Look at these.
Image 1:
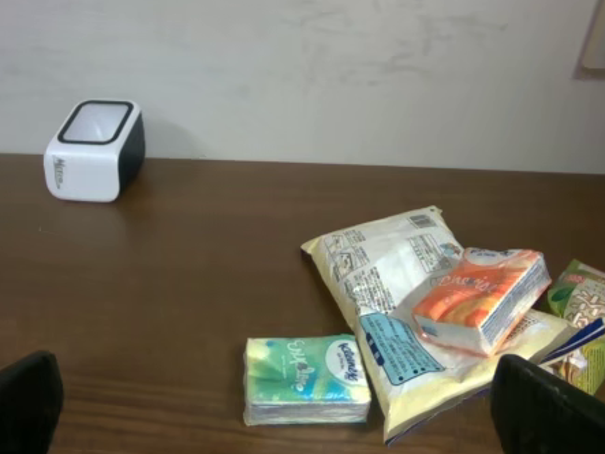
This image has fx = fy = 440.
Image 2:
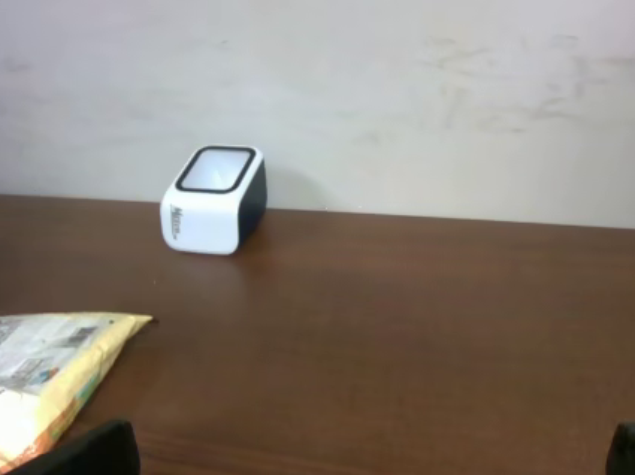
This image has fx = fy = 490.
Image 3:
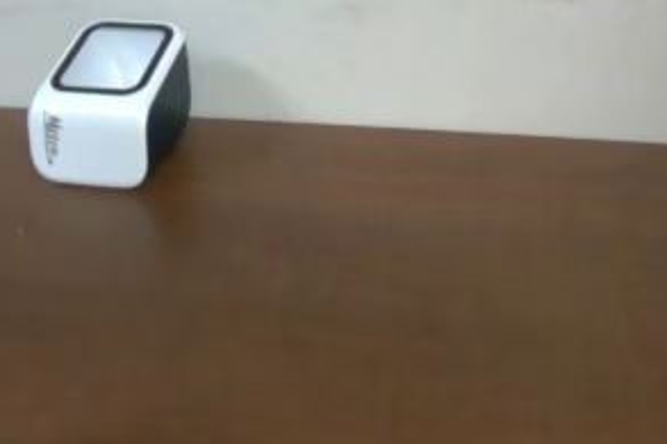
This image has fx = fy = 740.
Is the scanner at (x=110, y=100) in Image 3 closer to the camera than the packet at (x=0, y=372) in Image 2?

no

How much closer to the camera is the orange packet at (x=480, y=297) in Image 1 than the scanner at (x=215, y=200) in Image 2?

255 mm

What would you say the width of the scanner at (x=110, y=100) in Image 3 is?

119 mm

